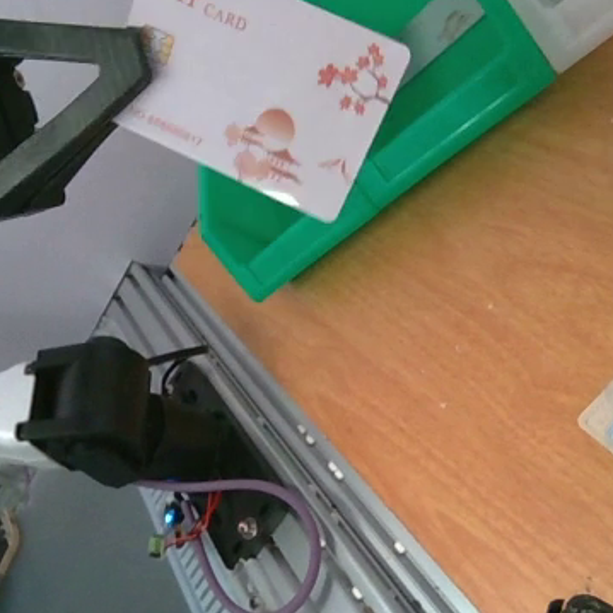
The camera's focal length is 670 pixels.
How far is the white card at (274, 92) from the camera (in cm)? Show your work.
Physical size ≈ 7.7 cm
Edges: (146, 34), (373, 138)
Size in the image = √((373 - 146)² + (138 - 34)²) = 250 px
Depth = focal length · physical size / size in the image = 670 · 7.7 / 250 = 20.6 cm
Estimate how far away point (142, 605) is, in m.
0.55
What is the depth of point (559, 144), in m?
0.37
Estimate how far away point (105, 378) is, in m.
0.43
